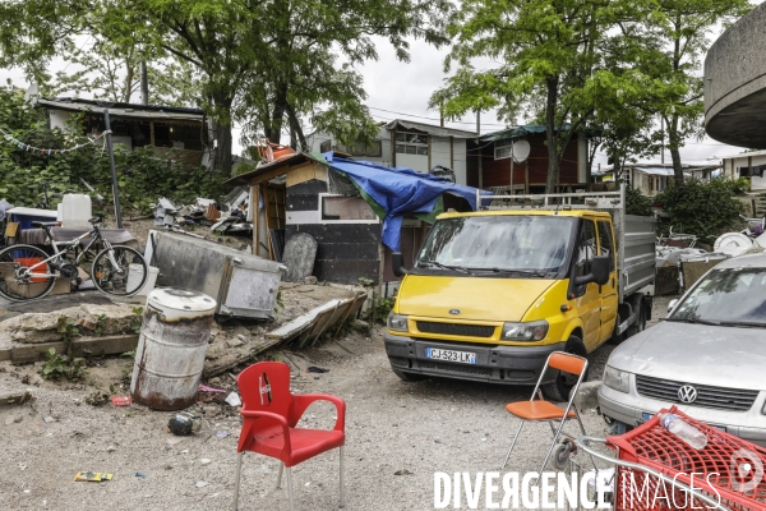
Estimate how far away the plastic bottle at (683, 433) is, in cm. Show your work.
Opposite edges: (659, 414), (705, 446)
Physical size ~ 24.0 cm
Apparent size = sqrt((705 - 659)**2 + (446 - 414)**2) = 56 px
Focal length ~ 590 px
Distance from the camera = focal length * physical size / apparent size = 590 * 24.0 / 56 = 252.9 cm
